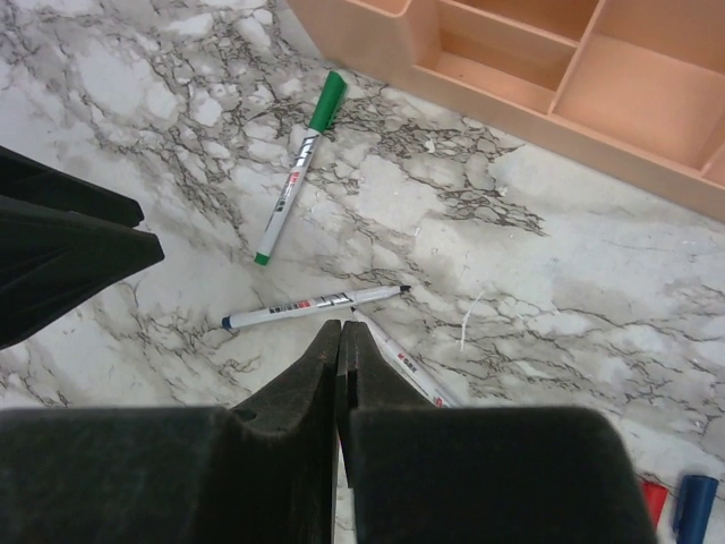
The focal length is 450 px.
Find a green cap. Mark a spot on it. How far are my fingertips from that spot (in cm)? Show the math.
Where the fingertips would meet: at (344, 329), depth ≈ 14.9 cm
Green cap: at (333, 91), depth ≈ 30.0 cm
Forward = object depth - fingertip depth = 30.0 - 14.9 = 15.1 cm
Right of the fingertips ≈ -1.4 cm
Down from the fingertips ≈ -14.1 cm
Straight-line distance = sqrt(forward^2 + right^2 + down^2) = sqrt(15.1^2 + (-1.4)^2 + (-14.1)^2) = 20.7 cm
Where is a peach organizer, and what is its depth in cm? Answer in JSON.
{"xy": [613, 84], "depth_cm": 24.2}
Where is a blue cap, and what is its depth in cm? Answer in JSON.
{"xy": [696, 498], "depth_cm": 23.6}
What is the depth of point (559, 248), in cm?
26.9
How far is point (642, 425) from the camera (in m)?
0.253
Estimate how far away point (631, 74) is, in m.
0.240
